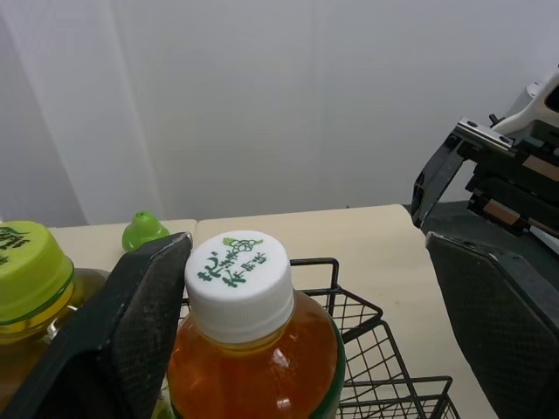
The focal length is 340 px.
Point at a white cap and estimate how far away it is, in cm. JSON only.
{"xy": [238, 274], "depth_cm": 8.5}
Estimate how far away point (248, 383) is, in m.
0.090
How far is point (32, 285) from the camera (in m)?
0.106
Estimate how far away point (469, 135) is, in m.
0.179
